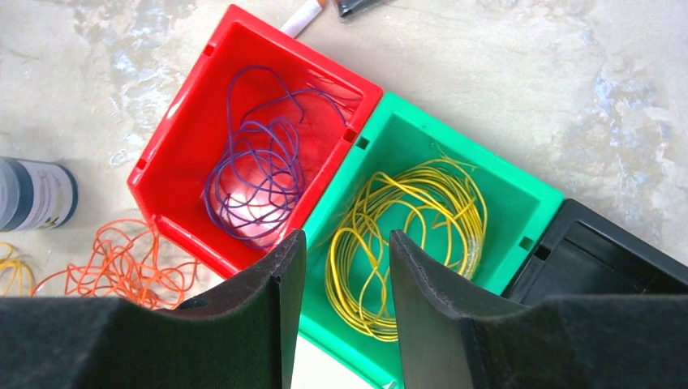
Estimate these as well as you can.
1. Need depth of the surface at (x=186, y=155) from the camera.
~26.3 centimeters
2. Quick one: how much further out is the surface at (x=528, y=226) than the surface at (x=242, y=338)?
~13.7 centimeters
3. Does the surface at (x=16, y=180) sit beyond the 42 centimeters mark from the camera?
nope
4. Could you work out the distance between the surface at (x=528, y=226) and the surface at (x=397, y=216)?
~10.7 centimeters
5. The surface at (x=386, y=326) vs the surface at (x=397, y=216), which is nearer the lens?
the surface at (x=386, y=326)
